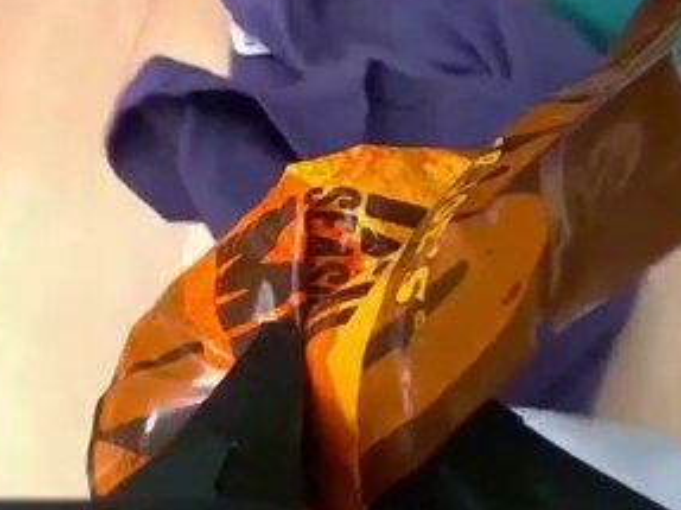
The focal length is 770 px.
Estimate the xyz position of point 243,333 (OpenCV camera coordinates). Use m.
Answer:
(-0.014, 0.011, 0.110)

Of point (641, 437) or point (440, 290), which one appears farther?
point (641, 437)

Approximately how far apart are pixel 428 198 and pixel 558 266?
29 mm

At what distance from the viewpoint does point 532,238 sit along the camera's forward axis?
0.085 meters

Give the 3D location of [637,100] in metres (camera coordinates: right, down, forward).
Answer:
(0.031, -0.016, 0.085)

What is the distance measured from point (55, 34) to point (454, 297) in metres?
0.333

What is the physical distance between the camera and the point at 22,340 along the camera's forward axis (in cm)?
27.3

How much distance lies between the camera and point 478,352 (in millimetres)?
80

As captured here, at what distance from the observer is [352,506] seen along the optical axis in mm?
80

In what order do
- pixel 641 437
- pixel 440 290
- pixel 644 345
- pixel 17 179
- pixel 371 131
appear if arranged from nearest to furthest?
pixel 440 290, pixel 641 437, pixel 371 131, pixel 644 345, pixel 17 179

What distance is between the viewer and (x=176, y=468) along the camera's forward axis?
0.212ft

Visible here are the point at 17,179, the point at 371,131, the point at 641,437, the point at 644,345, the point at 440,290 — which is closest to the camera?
the point at 440,290

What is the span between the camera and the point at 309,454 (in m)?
0.085

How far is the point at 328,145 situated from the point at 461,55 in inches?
3.55

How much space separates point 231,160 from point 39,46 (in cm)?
21.6

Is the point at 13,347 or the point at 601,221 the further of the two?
the point at 13,347

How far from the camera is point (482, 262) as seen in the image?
0.274 feet

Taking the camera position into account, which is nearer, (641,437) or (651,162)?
(651,162)

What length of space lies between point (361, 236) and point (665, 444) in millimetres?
87

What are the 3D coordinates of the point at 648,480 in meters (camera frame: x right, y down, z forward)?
(0.057, 0.042, 0.153)

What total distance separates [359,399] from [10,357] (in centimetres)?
22.5

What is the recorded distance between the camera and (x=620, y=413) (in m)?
0.255

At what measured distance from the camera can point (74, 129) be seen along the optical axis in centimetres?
32.5
